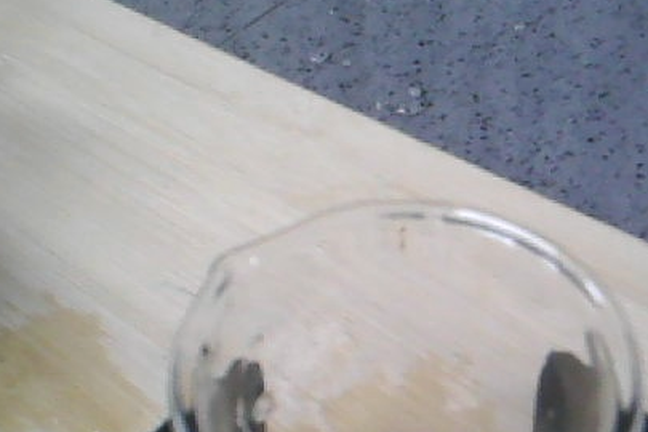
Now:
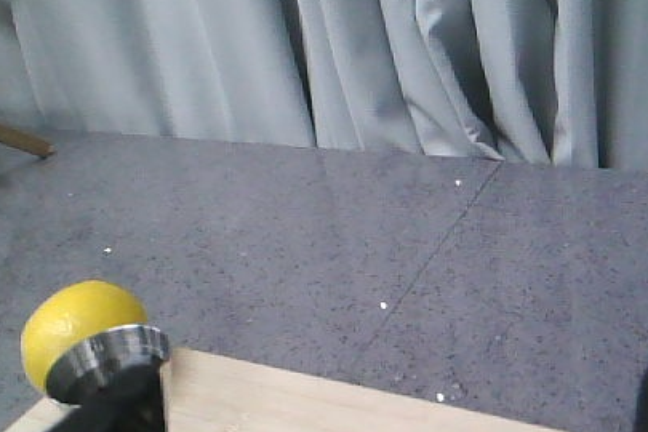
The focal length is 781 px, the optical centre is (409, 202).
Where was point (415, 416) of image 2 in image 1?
[303, 127]
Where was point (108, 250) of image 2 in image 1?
out of view
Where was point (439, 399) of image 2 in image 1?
[373, 107]
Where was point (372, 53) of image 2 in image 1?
out of view
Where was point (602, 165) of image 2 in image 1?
out of view
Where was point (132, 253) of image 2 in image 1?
out of view
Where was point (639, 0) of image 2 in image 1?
out of view
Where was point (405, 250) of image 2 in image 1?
out of view
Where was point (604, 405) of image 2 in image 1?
out of view
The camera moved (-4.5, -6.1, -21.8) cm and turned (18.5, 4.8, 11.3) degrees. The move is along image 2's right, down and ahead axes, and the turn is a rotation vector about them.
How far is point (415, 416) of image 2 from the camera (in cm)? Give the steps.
Same point in image 1: (303, 127)
Lens distortion: small
With the camera's turn undone = (303, 127) rotated by (-18.5, -4.8, -11.3) degrees = (244, 412)
Shift in x = 244 - 415 = -171 px
Pixels from centre = 244 - 409 = -165 px
Depth = (focal length × move right - pixels from centre × move ahead) / shift = (781 × (-4.5) - (-165) × (-21.8)) / (-171) = (-3514.5 - 3597) / (-171) = -7111.5 / (-171) = 41.6 cm
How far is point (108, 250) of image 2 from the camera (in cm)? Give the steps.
Same point in image 1: out of view, so can't triangulate
Depth by eye ≈ 66.4 cm
